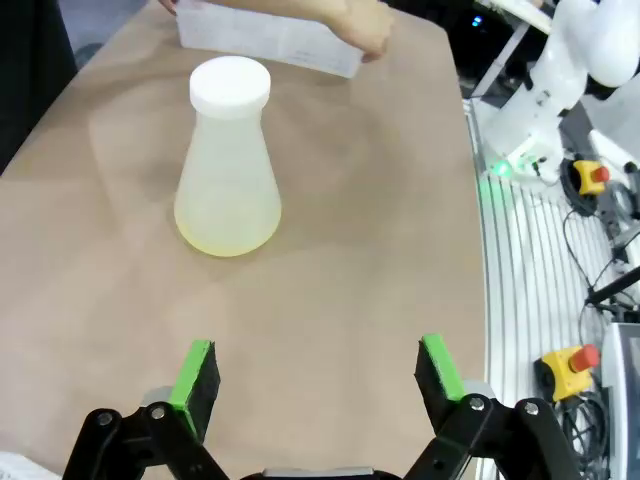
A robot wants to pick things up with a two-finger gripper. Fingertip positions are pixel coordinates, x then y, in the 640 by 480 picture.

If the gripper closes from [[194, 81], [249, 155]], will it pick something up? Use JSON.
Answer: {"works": true}

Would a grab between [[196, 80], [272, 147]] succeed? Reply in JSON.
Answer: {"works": true}

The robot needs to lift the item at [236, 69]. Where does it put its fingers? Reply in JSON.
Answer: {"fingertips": [[174, 124], [281, 125]]}

